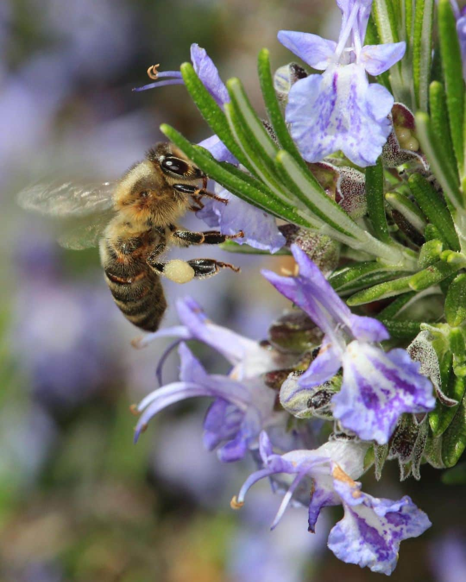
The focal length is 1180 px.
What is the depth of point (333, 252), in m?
0.079
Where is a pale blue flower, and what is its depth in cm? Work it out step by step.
Position in the image: (357, 357)
Edge pixels: (292, 245), (397, 421)
Size in the image = sqrt((397 - 292)^2 + (421 - 245)^2) = 205 px
Actual size ≈ 1.2 cm
Distance from the camera = focal length * actual size / size in the image = 1180 * 1.2 / 205 = 6.9 cm
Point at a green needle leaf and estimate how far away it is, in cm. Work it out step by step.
Position in the image: (234, 180)
Edge pixels: (160, 129), (311, 227)
Size in the image = sqrt((311 - 160)^2 + (227 - 129)^2) = 180 px
Actual size ≈ 1.1 cm
Distance from the camera = focal length * actual size / size in the image = 1180 * 1.1 / 180 = 7.2 cm
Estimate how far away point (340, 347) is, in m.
0.073
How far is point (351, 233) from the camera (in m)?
0.076
